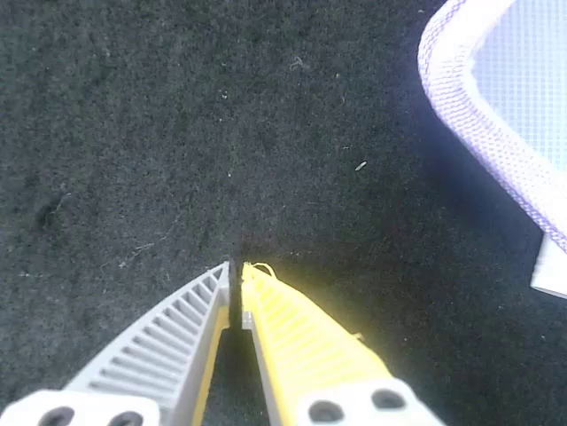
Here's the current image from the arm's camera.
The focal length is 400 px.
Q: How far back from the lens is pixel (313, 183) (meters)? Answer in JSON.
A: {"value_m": 0.143}
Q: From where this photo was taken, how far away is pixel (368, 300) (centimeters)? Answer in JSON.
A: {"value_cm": 14.1}
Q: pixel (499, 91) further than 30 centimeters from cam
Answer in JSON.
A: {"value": false}
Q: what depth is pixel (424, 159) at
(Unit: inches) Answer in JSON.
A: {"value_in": 5.6}
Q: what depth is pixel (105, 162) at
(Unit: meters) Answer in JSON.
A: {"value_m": 0.143}
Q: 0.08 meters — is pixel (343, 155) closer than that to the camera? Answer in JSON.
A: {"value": false}
